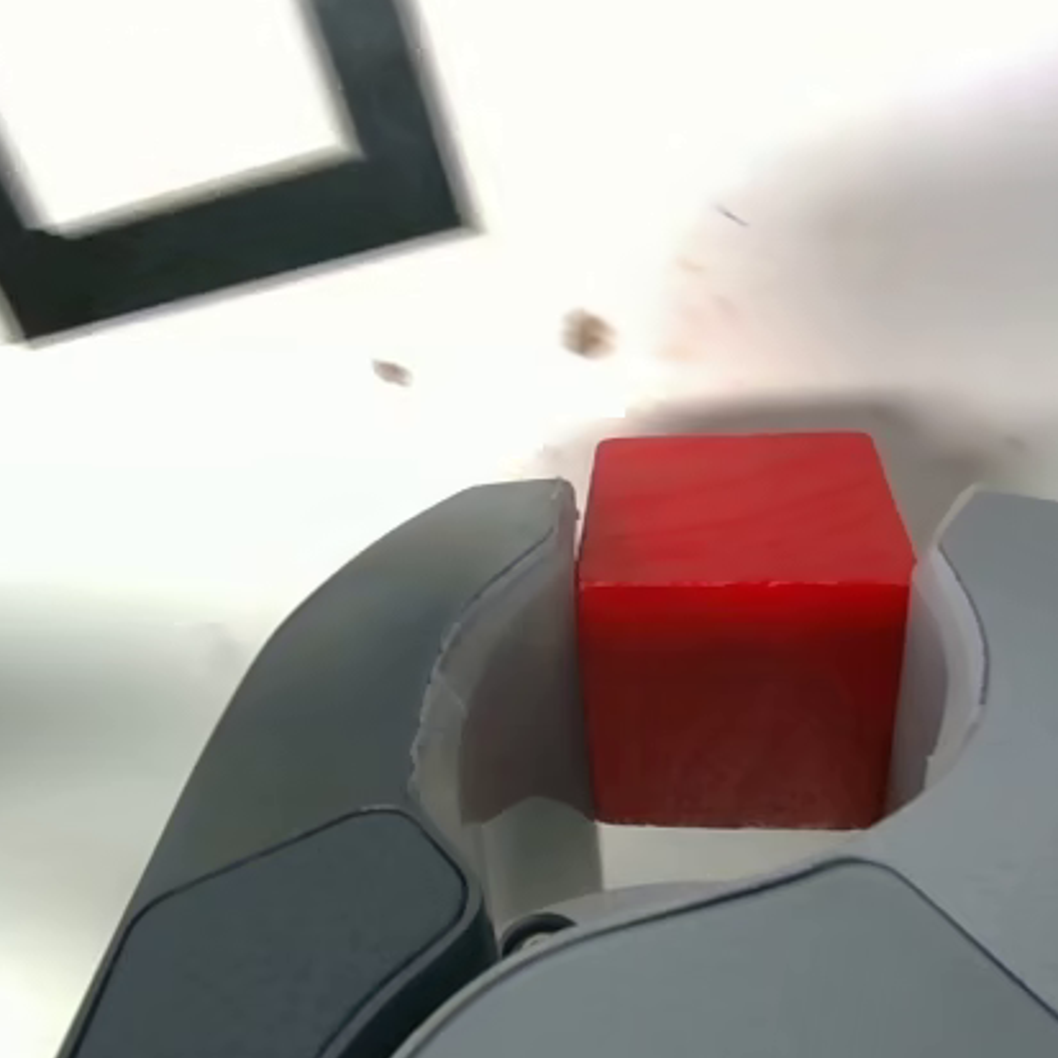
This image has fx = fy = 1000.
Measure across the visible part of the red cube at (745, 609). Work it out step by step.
True size ≈ 5.6 cm
Edges: (745, 436), (745, 826)
Apparent size = 826 − 436 = 390 px
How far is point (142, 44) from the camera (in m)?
0.17
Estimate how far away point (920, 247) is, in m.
0.17
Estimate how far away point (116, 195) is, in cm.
17.9
